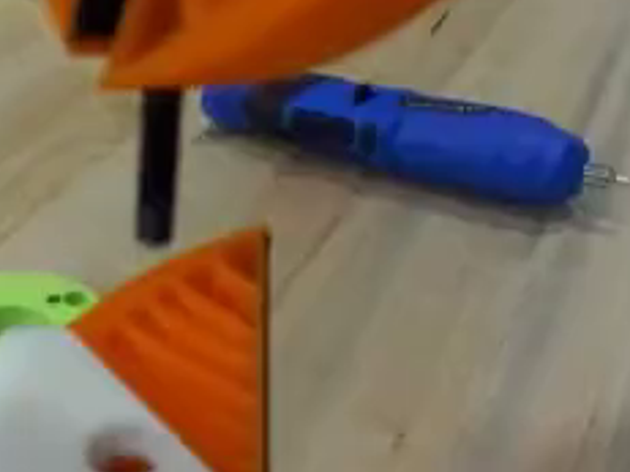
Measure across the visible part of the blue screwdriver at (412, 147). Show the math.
True size ≈ 4.1 cm
Edges: (406, 177), (424, 97)
Size in pixels = √((424 − 406)² + (177 − 97)²) = 82 px
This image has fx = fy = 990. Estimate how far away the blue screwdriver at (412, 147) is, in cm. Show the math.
Depth = focal length × true size ÷ size in pixels = 990 × 4.1 ÷ 82 = 49.5 cm
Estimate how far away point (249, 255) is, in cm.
15.6
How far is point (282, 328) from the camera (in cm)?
42.5
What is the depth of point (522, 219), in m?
0.495
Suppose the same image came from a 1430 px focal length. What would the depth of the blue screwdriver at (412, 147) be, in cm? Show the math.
Depth = focal length × true size ÷ size in pixels = 1430 × 4.1 ÷ 82 = 71.5 cm
